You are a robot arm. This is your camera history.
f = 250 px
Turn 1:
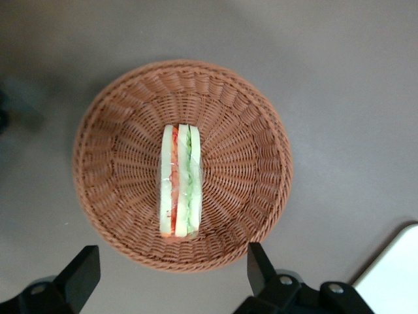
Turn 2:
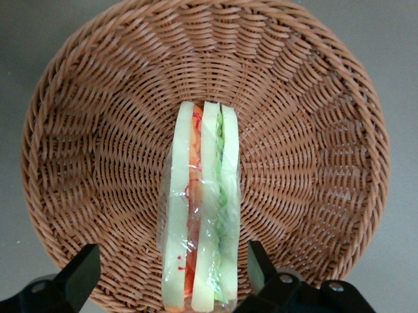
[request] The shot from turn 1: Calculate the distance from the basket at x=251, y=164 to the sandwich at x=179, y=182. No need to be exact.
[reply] 13 centimetres
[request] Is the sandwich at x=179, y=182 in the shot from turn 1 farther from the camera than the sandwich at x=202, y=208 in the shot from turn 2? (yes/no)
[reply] Yes
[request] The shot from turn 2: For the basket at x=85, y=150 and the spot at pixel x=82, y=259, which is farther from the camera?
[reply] The basket at x=85, y=150
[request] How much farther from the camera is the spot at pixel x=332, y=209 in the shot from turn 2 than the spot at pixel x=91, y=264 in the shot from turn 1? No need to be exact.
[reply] 10 centimetres
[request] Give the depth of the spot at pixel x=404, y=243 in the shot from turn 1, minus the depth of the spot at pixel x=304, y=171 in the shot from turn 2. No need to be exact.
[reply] 18 centimetres
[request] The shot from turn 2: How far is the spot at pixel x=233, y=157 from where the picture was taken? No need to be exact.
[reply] 19 centimetres
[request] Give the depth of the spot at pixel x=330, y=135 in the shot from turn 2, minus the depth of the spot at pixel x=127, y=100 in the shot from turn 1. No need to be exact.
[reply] -11 centimetres
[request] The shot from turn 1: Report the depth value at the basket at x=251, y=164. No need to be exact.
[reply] 38 centimetres
